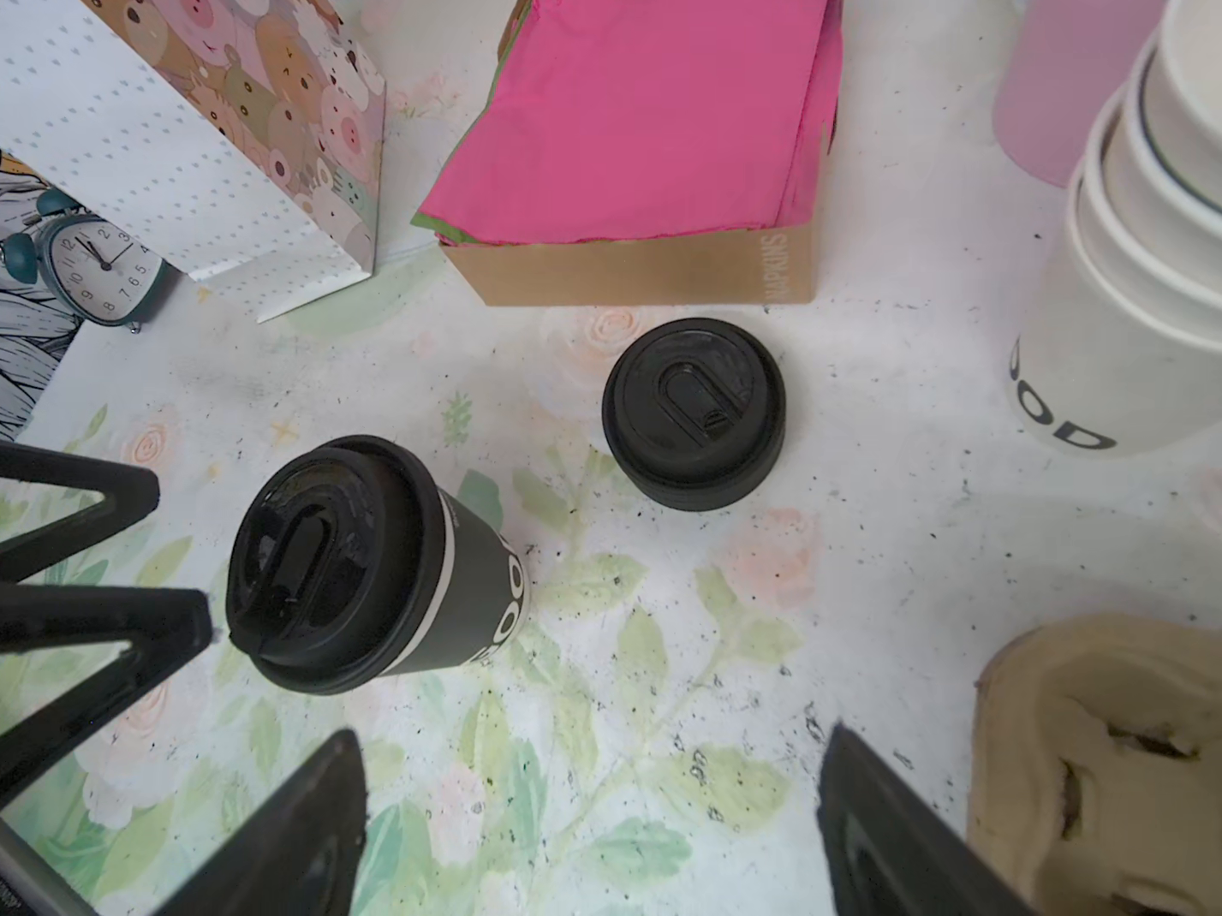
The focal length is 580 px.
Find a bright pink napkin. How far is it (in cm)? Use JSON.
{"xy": [661, 93], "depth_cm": 34.0}
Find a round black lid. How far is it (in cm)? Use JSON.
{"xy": [695, 383], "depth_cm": 27.5}
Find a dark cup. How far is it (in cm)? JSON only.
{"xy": [376, 582], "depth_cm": 19.2}
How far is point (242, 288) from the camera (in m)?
0.424
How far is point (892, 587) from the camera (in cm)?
25.1
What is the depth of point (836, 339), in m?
0.297
